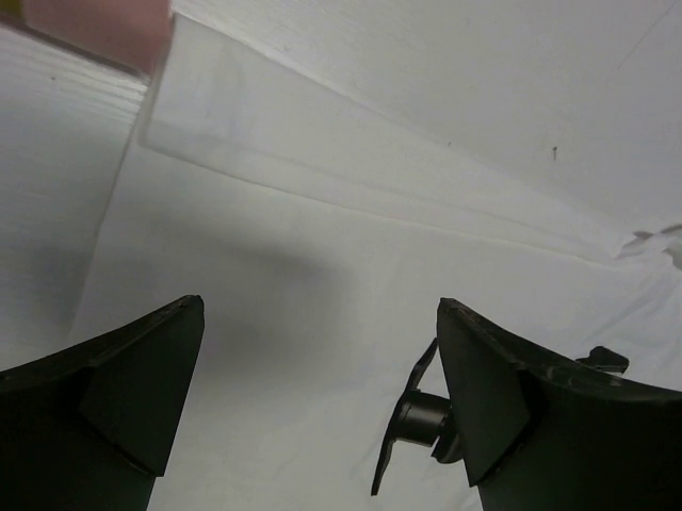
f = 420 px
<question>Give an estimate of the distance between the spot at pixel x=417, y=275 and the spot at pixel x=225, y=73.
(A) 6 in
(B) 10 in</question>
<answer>(A)</answer>
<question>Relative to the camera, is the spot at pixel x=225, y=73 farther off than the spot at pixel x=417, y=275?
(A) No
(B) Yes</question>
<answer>(A)</answer>
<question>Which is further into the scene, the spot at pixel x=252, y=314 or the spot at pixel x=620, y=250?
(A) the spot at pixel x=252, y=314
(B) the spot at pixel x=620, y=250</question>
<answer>(B)</answer>
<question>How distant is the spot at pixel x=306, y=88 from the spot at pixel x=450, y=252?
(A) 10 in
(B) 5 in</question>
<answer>(B)</answer>
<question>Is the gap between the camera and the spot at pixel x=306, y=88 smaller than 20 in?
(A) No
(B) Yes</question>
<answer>(B)</answer>
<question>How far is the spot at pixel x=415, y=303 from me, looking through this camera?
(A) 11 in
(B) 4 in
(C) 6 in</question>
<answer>(A)</answer>
